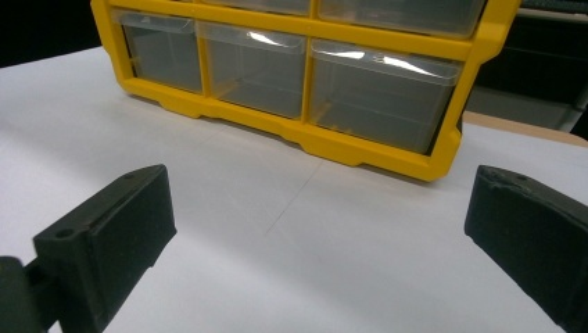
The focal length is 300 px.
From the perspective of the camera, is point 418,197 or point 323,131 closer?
point 418,197

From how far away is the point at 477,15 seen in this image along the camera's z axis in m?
0.19

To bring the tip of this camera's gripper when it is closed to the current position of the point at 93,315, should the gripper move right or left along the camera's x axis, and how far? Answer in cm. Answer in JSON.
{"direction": "left", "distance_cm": 4.9}

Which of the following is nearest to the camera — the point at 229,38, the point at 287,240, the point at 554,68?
the point at 287,240

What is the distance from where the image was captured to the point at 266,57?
0.921ft

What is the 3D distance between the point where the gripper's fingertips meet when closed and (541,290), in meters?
0.07

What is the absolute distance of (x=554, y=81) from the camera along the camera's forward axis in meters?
1.19

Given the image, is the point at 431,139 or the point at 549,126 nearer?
the point at 431,139

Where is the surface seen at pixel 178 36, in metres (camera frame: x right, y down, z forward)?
(-0.120, -0.137, 0.314)

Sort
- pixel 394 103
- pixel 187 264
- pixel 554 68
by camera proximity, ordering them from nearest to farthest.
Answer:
pixel 187 264 < pixel 394 103 < pixel 554 68

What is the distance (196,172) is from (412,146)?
190 mm

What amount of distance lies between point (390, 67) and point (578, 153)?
0.27 m

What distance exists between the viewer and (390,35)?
217mm

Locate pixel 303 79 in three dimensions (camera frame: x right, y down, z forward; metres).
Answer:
(0.009, -0.080, 0.274)

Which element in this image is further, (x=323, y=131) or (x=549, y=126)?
(x=549, y=126)

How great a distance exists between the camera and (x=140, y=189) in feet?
0.25

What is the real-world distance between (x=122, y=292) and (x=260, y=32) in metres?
0.24

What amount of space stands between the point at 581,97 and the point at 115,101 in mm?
1585

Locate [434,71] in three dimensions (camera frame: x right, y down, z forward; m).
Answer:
(0.102, -0.069, 0.215)

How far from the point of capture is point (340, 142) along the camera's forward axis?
27.5cm

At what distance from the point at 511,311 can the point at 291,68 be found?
0.24 meters

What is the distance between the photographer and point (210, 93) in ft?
1.09

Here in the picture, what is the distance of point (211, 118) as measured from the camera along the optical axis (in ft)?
1.15

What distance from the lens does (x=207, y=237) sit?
8.16 inches

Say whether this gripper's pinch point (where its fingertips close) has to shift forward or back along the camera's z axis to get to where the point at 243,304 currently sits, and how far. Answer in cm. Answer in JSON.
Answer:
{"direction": "forward", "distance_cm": 5.7}

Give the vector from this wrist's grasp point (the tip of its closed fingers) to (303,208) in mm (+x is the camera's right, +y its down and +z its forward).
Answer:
(-1, 24, 123)

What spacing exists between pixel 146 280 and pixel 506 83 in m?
1.51
